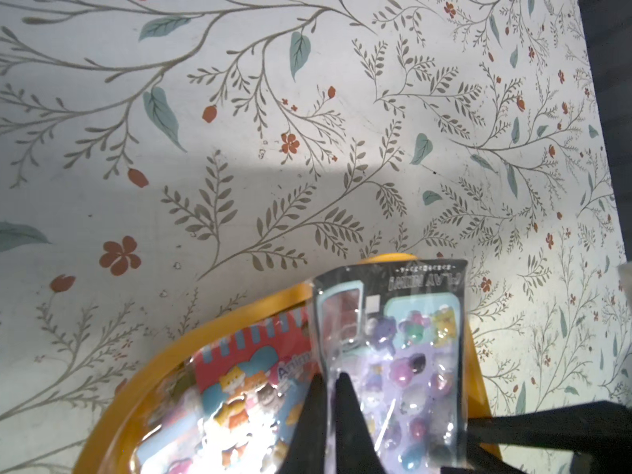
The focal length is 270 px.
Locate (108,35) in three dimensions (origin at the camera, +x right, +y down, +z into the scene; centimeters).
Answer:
(-10.1, -9.3, 13.6)

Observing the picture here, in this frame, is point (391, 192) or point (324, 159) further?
point (391, 192)

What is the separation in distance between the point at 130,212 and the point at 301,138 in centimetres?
10.3

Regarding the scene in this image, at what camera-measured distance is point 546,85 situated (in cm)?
31.4

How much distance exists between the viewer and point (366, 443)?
0.064 metres

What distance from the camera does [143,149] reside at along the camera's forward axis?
0.138m

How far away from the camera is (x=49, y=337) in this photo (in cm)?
11.9

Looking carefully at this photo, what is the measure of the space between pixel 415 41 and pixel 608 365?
45.2cm

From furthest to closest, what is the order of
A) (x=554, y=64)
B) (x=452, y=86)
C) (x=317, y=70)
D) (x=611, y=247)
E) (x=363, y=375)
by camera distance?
(x=611, y=247) > (x=554, y=64) > (x=452, y=86) > (x=317, y=70) > (x=363, y=375)

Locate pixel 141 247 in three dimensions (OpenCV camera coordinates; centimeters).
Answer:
(-8.5, 0.5, 13.5)

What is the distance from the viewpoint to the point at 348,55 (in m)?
0.195

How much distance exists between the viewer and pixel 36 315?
118mm

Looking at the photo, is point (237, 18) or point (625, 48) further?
point (625, 48)

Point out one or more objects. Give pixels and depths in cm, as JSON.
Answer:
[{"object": "red-and-blue sheet", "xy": [246, 369], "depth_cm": 10.9}]

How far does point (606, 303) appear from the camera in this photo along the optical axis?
1.116 feet

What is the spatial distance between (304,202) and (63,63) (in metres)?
0.129

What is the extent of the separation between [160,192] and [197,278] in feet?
0.148

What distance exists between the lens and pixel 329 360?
9.5 cm
